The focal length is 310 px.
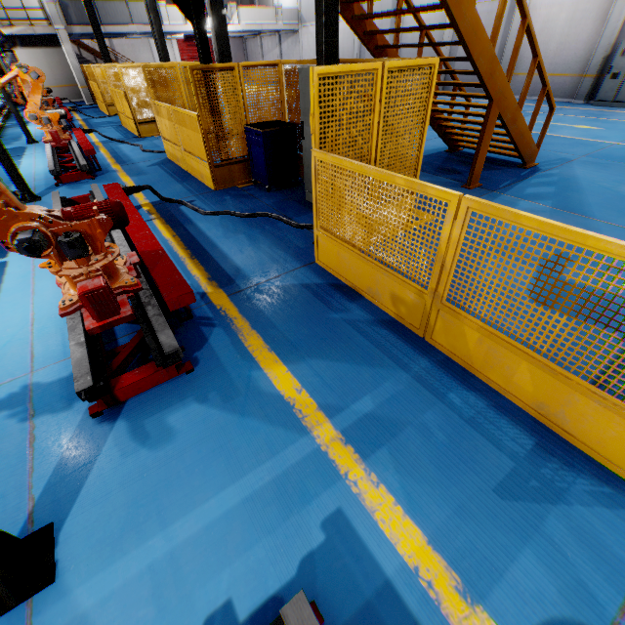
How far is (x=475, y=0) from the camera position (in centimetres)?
437

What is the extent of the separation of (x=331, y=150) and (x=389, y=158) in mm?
966

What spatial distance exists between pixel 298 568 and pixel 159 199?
7174mm

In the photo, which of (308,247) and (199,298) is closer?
(199,298)

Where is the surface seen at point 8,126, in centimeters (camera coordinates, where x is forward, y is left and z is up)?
(1594, 1551, 949)

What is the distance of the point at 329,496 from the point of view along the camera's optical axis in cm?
217

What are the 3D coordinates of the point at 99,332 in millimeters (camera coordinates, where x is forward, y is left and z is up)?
(3096, 2114, -198)

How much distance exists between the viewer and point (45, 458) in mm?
2455

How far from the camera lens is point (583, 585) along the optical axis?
1.77m

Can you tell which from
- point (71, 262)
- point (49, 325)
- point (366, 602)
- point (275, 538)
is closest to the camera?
point (366, 602)

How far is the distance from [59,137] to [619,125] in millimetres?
18750

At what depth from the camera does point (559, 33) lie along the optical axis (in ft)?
47.6

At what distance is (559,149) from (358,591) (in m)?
11.3

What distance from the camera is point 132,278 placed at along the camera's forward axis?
349cm

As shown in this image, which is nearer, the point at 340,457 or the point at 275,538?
the point at 275,538

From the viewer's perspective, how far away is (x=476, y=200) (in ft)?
7.42

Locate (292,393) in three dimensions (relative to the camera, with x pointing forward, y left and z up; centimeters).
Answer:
(284, 18, -73)

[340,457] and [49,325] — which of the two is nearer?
[340,457]

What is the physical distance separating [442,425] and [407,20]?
87.1ft

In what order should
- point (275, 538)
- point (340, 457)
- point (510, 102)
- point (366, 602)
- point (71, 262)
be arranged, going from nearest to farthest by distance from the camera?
1. point (366, 602)
2. point (275, 538)
3. point (340, 457)
4. point (71, 262)
5. point (510, 102)

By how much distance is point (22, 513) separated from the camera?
2.16 meters

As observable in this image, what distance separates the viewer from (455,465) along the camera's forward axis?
2.30 metres

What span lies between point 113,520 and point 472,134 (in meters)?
9.89
